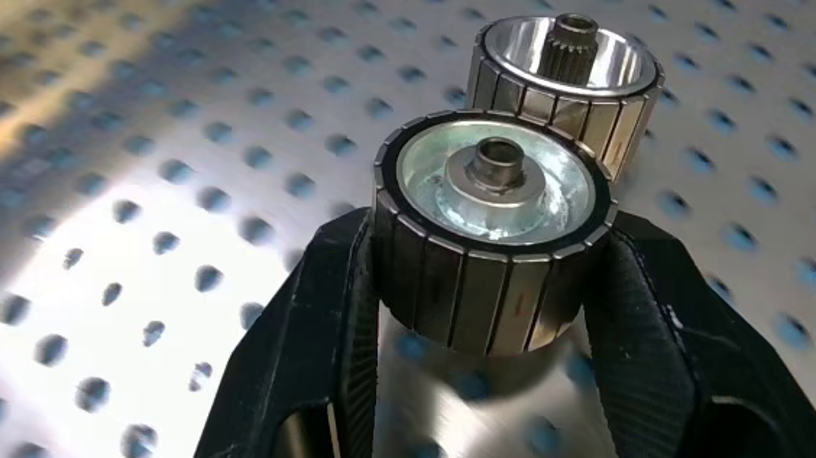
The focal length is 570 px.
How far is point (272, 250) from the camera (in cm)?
13.2
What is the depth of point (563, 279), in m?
0.080
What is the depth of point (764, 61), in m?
0.163
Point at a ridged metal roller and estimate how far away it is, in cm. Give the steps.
Position in the image: (495, 208)
Opposite edges: (375, 233), (605, 233)
Size in pixels = 605 - 375 = 230 px
Actual size ~ 3.3 cm
Depth = focal length * actual size / size in pixels = 570 * 3.3 / 230 = 8.2 cm
